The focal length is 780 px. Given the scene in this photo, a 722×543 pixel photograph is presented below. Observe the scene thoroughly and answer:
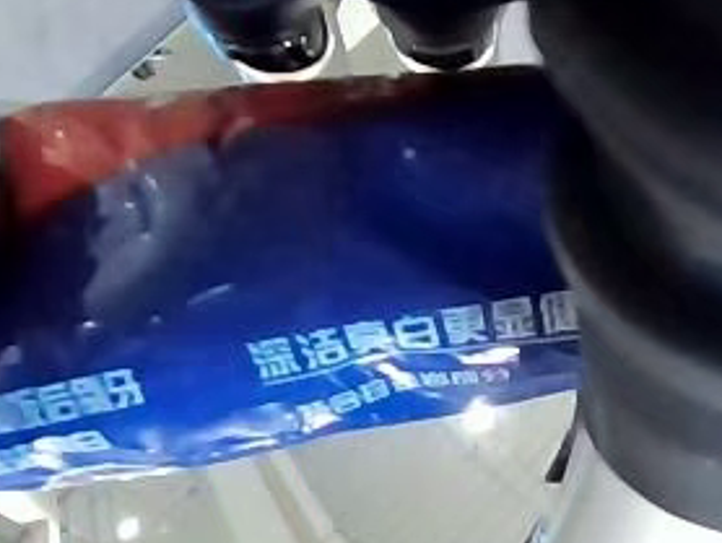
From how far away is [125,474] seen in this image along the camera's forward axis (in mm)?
142

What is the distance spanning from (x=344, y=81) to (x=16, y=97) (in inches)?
14.74

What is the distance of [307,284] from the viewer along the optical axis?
121mm

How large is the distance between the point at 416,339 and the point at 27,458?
66 millimetres

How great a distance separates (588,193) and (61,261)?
10.2 centimetres

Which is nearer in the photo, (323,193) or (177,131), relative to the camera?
(323,193)

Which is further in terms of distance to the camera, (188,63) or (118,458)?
(188,63)

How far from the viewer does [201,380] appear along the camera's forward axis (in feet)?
0.41

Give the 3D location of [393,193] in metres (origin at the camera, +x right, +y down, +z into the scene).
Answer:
(0.005, -0.010, 0.111)

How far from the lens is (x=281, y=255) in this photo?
123 millimetres

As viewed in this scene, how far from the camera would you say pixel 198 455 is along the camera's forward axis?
133 mm

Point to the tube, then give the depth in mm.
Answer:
(232, 328), 124 mm

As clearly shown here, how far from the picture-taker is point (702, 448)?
69 mm

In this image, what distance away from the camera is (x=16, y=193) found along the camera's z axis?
0.15 meters

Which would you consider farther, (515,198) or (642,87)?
(515,198)

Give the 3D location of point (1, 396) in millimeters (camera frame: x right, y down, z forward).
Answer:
(-53, 20, 137)

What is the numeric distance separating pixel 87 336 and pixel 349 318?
0.139 ft

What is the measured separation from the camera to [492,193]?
101 millimetres
